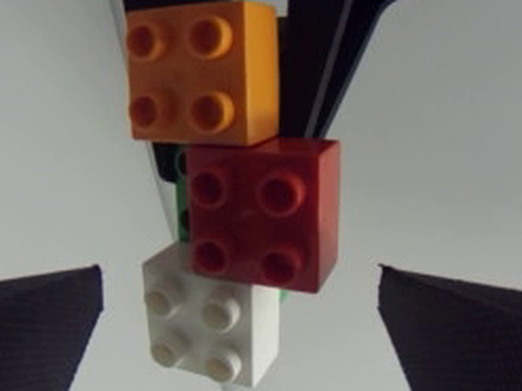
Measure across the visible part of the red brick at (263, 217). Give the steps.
Actual size ≈ 3.2 cm
Opposite edges: (263, 144), (263, 286)
Size in the image = 286 - 144 = 142 px
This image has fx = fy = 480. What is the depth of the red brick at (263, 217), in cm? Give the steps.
Distance from the camera = focal length · actual size / size in the image = 480 · 3.2 / 142 = 10.8 cm
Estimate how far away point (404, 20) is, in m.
0.69
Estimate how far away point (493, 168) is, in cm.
64.4
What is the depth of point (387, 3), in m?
0.14
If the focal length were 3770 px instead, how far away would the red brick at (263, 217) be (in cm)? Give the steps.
Distance from the camera = focal length · actual size / size in the image = 3770 · 3.2 / 142 = 85.0 cm
